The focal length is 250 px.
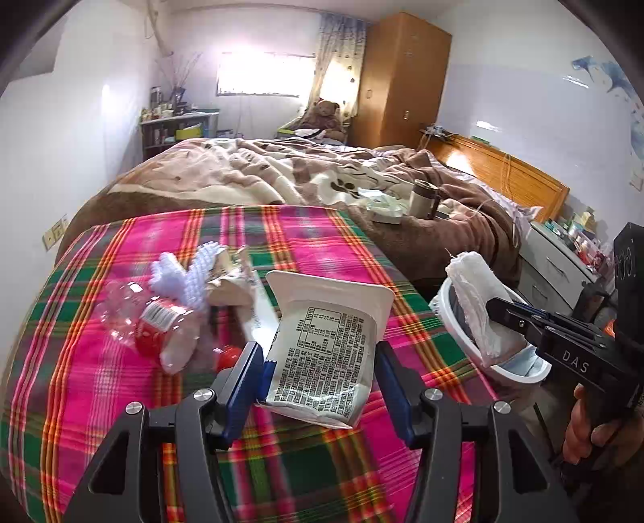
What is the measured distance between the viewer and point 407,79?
4.821 ft

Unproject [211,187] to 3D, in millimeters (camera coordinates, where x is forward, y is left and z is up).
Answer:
(650, 322, 282)

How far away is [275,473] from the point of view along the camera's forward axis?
13.9 centimetres

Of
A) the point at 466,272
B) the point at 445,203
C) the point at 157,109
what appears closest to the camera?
the point at 466,272

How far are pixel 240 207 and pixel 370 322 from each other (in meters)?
0.400

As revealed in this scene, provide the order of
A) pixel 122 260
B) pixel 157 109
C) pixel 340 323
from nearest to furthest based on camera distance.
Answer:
pixel 340 323 → pixel 122 260 → pixel 157 109

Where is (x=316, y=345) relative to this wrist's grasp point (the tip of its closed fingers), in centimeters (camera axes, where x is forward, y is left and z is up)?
(-2.7, 0.1, 0.8)

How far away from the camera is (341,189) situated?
82.1 centimetres

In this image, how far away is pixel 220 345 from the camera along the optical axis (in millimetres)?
221

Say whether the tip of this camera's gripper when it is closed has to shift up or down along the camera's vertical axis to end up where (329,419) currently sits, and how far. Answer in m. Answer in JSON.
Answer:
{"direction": "down", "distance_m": 0.019}

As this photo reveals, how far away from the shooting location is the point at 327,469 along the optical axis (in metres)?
0.146

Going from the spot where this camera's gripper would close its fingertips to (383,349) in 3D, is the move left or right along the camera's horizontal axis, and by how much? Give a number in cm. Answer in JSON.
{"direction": "right", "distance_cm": 2.9}

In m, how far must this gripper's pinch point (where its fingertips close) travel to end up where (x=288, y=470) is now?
0.105

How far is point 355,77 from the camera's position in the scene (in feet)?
6.282

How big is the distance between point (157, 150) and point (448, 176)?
7.874ft

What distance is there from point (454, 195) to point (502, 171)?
558 millimetres

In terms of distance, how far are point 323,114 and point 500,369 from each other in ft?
8.631

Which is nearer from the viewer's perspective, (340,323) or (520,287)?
(340,323)

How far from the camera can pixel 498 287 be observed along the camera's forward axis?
16.7cm

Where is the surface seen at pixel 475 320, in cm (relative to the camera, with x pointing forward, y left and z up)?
(16.6, -12.2, -2.9)

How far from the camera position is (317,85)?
1914 mm

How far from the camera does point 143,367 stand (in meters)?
0.181

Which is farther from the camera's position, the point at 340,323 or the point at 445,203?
the point at 445,203

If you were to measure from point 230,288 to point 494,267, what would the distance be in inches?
39.81

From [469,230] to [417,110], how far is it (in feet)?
5.408

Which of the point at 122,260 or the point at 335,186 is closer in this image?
the point at 122,260

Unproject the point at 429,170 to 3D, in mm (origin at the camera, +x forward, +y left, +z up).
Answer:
(1225, -632, 643)
